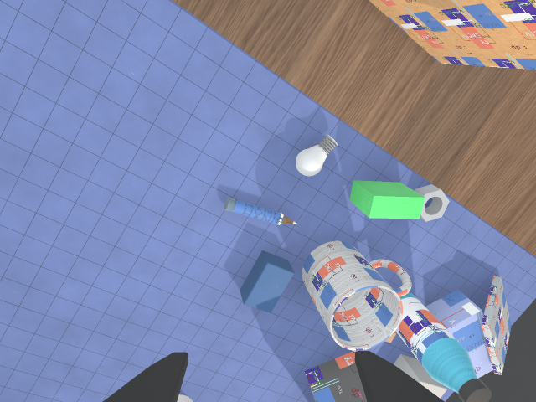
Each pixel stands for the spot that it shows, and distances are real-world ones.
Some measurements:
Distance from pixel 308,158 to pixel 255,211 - 9 cm
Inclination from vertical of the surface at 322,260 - 1°
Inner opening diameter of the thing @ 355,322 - 8 cm
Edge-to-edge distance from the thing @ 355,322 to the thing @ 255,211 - 5 cm
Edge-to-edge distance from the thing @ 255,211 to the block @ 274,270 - 4 cm
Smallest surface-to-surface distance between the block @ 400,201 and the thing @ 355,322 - 5 cm
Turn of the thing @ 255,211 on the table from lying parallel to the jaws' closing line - 22°
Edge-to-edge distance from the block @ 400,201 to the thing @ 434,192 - 2 cm
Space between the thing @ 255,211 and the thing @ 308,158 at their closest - 5 cm
